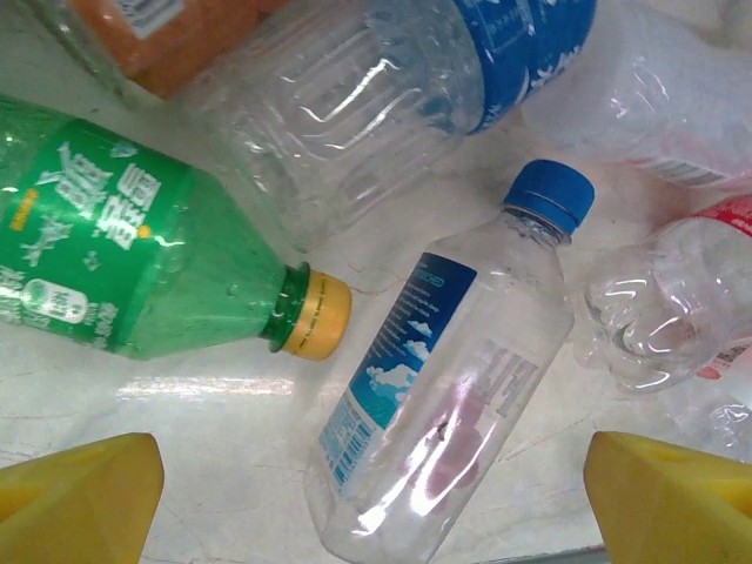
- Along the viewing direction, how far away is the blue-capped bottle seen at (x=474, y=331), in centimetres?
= 15.4
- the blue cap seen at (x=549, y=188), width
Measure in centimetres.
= 2.9
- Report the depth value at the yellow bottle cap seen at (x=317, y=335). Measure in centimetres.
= 14.8
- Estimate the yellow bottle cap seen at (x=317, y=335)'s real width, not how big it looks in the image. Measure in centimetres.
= 1.6
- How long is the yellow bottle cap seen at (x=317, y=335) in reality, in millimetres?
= 28
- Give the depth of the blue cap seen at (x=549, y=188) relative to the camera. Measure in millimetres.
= 170
